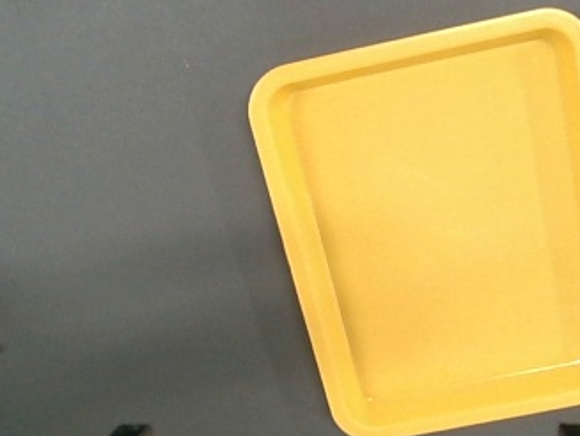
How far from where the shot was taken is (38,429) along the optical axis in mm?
689

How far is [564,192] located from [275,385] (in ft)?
1.017

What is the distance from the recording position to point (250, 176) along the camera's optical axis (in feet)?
1.912

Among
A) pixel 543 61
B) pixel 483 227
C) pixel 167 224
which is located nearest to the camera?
pixel 543 61

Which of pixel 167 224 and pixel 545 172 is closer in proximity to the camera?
pixel 545 172

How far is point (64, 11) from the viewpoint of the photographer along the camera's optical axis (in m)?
0.568

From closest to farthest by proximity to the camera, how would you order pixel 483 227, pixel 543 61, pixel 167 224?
pixel 543 61
pixel 483 227
pixel 167 224

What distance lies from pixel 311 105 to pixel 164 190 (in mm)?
146

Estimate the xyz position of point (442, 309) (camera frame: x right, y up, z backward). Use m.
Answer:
(0.133, -0.080, -0.588)

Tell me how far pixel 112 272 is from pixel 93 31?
0.205 meters

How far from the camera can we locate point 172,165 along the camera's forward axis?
0.591 metres

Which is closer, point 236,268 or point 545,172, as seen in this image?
point 545,172

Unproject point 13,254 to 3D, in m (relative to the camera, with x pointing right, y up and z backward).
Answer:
(-0.239, -0.032, -0.639)

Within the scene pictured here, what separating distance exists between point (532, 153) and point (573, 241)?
0.280 feet

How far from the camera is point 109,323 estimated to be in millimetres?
644

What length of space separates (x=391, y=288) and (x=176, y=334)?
0.651ft

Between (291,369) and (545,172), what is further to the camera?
(291,369)

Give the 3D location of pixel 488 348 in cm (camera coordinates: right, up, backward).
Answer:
(17.6, -11.6, -59.2)

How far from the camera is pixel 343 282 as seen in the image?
593mm

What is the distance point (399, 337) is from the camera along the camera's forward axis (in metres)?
0.601

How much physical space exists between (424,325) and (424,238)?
3.17 inches

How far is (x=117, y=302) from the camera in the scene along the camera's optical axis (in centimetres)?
63.6

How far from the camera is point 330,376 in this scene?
59.9cm
